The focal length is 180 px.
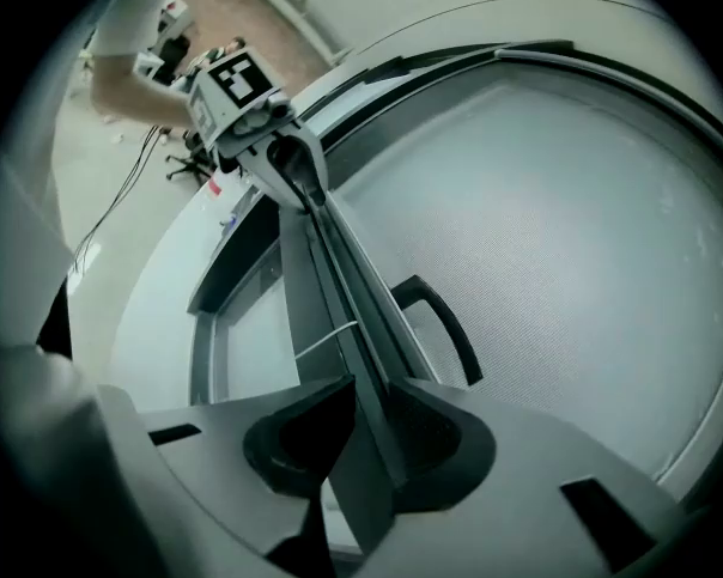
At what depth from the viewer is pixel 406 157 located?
1.151 ft

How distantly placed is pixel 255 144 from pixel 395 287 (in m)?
0.227

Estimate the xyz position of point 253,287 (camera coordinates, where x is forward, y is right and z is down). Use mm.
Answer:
(563, -366, -4)

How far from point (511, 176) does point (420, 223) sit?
17.1cm

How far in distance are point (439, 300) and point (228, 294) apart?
2.390ft

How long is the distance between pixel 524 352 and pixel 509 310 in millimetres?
48

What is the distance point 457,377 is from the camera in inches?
6.63

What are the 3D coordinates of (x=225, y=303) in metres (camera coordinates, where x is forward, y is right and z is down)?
(0.625, -0.539, 0.057)

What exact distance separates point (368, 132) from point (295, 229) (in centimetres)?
30.7

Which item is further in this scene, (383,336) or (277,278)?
(277,278)

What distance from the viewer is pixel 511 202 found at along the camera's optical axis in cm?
19.5

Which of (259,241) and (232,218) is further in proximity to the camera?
(232,218)

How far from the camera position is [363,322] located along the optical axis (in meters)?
0.163

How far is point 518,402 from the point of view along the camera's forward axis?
0.126 m

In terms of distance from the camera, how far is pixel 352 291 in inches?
7.23

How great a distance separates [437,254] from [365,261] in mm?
110

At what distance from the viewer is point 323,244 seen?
23.7 centimetres

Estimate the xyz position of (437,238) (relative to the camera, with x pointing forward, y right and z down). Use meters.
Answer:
(0.243, 0.110, -0.073)

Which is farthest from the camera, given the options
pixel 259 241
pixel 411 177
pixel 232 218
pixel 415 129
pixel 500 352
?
pixel 232 218

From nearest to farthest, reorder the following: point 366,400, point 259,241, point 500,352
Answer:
point 366,400, point 500,352, point 259,241

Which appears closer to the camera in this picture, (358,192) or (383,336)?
(383,336)

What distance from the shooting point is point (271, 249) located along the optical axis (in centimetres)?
54.6

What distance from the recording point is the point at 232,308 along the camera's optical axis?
0.610 meters
